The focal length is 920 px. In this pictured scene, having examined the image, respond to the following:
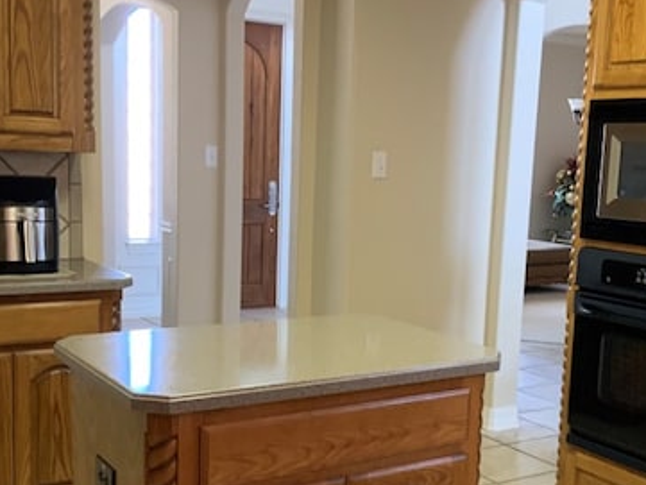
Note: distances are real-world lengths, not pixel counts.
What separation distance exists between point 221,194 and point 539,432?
2310mm

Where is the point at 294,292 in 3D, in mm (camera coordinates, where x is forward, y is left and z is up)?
(4352, 134, -237)

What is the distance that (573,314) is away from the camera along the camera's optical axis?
3131 millimetres

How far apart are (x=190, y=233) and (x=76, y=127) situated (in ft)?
7.00

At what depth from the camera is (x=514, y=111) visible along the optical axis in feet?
14.5

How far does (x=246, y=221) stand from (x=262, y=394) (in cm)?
564

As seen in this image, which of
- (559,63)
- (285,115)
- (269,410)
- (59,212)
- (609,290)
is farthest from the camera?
(559,63)

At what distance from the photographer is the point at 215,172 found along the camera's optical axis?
5537 millimetres

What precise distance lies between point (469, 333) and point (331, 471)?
261cm

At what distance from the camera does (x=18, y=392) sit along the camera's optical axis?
3.19 meters

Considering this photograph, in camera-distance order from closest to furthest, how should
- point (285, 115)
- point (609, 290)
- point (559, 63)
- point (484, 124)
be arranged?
1. point (609, 290)
2. point (484, 124)
3. point (285, 115)
4. point (559, 63)

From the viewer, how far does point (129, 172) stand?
7.21 meters

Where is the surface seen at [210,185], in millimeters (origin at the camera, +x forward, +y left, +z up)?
(5537, 667, 336)

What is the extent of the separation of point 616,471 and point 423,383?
1.24m

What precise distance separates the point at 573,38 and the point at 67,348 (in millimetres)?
8918

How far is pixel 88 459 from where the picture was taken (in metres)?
2.11

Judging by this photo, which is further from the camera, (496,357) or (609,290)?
(609,290)

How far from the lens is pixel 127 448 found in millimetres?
1889

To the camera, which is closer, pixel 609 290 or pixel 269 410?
pixel 269 410

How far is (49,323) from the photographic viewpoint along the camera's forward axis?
321 centimetres

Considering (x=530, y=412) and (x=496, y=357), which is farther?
(x=530, y=412)

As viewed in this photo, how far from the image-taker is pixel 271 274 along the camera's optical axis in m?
7.65

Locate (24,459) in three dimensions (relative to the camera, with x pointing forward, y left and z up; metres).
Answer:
(3.22, 1.04, -0.76)
